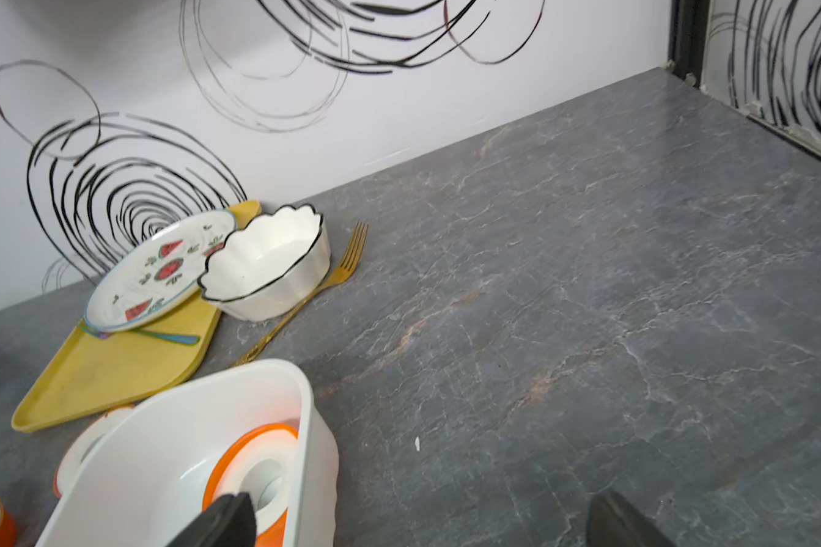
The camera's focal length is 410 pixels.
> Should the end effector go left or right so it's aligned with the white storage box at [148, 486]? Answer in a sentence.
With the gripper as reference, the white storage box at [148, 486] sits to the left.
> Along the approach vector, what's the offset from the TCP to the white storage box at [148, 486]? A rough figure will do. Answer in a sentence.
Projected onto the approach axis, the distance from the fingertips to the white storage box at [148, 486] comes to 13 cm.
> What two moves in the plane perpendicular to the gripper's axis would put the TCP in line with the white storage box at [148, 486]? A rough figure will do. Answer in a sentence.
The alignment correction needed for the white storage box at [148, 486] in the gripper frame is 19 cm to the left and 16 cm down.
